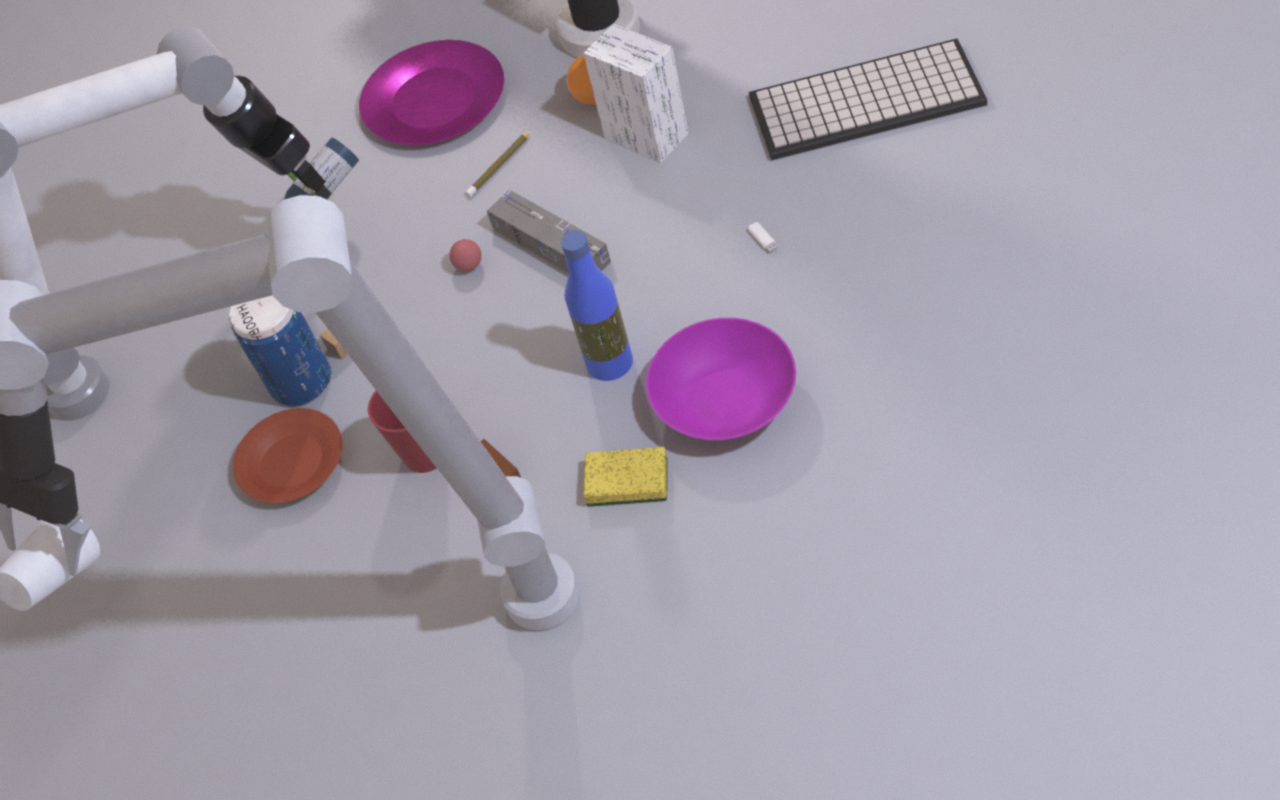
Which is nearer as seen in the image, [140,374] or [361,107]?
[140,374]

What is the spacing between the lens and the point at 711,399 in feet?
6.194

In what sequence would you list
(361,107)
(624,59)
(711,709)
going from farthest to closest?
(361,107)
(624,59)
(711,709)

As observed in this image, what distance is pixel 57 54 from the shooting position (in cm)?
249.7

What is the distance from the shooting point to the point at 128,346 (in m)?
2.100

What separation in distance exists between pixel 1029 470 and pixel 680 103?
2.329 ft

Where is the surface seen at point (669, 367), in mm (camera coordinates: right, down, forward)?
(36, -40, 1901)

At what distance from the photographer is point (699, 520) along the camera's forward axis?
1796mm

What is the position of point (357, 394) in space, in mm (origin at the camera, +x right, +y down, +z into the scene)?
(-361, -7, 1987)

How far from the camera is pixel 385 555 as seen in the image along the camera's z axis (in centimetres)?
183.7

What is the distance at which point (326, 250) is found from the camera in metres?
1.233

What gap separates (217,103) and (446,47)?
0.545 m

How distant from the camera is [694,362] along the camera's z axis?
191.4 cm

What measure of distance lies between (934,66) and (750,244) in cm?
38.2

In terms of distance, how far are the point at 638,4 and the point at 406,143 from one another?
0.420 meters

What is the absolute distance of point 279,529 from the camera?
1.884 m

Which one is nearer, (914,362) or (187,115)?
(914,362)

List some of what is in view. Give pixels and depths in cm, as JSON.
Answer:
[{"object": "sponge", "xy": [625, 476], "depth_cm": 181.8}, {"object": "jar", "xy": [281, 350], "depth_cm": 190.0}]
